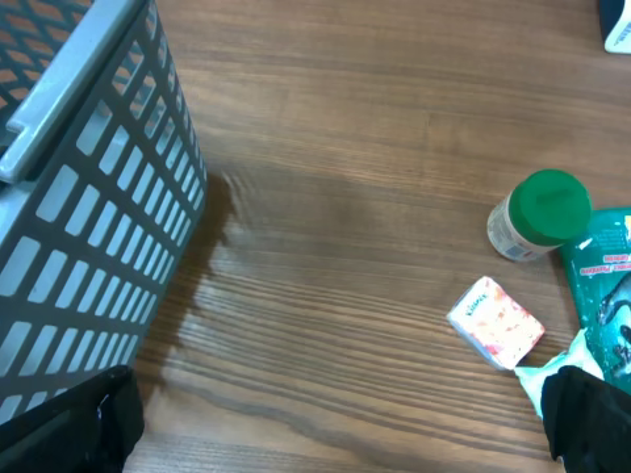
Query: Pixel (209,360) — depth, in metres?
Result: 0.411 metres
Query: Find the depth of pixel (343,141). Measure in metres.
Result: 0.477 metres
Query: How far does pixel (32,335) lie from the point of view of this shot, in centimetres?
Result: 21.7 centimetres
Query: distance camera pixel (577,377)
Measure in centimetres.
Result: 8.4 centimetres
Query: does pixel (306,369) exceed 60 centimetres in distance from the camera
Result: no
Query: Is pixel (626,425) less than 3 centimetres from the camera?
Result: no
